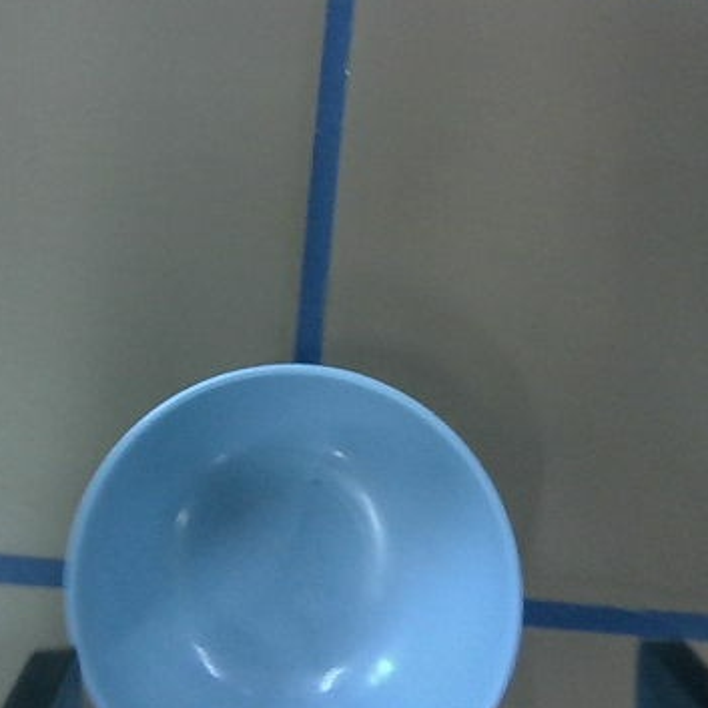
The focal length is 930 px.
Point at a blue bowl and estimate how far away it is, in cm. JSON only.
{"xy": [295, 564], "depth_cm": 32.3}
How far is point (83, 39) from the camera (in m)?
0.327
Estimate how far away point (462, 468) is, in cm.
28.7
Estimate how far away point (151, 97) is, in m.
0.329
